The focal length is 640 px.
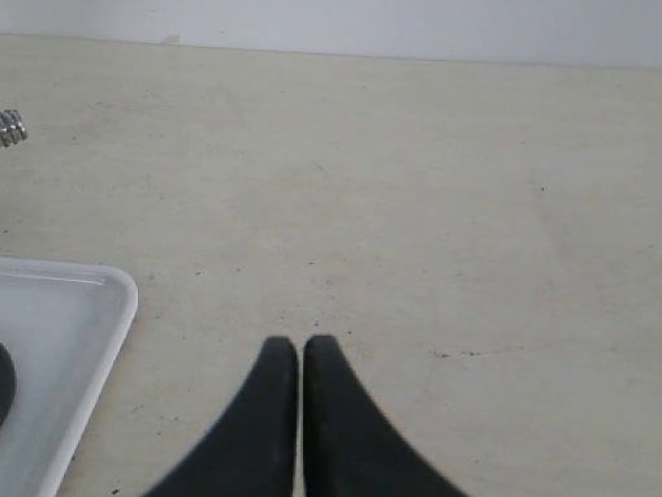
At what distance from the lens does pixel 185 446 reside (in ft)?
1.01

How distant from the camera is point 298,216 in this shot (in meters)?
0.45

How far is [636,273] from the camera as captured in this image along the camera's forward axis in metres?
0.42

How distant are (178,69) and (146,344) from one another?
0.37m

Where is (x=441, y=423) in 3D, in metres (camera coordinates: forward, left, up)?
(0.324, -0.054, -0.085)

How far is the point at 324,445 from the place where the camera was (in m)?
0.08

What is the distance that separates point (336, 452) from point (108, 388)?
11.00 inches

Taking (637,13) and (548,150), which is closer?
(548,150)

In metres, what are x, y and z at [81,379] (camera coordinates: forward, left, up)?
(0.329, 0.127, -0.066)

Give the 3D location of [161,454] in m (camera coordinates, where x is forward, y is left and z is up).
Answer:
(0.304, 0.079, -0.096)

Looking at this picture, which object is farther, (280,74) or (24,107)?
(280,74)

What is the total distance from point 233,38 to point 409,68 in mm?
189

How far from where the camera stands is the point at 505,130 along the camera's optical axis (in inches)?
21.94

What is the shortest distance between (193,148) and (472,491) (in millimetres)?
337

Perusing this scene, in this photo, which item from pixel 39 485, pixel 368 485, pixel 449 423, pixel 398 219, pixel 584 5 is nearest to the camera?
pixel 368 485

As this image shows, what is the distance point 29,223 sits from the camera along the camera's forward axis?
0.43 meters

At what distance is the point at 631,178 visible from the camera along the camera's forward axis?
0.50m

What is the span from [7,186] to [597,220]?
42.6 cm

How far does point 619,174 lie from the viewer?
20.00 inches

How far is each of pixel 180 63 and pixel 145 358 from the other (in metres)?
0.40

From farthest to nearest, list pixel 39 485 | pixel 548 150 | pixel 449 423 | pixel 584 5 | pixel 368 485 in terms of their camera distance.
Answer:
pixel 584 5 → pixel 548 150 → pixel 449 423 → pixel 39 485 → pixel 368 485

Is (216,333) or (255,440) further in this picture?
(216,333)

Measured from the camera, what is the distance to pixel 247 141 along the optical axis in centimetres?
52.8
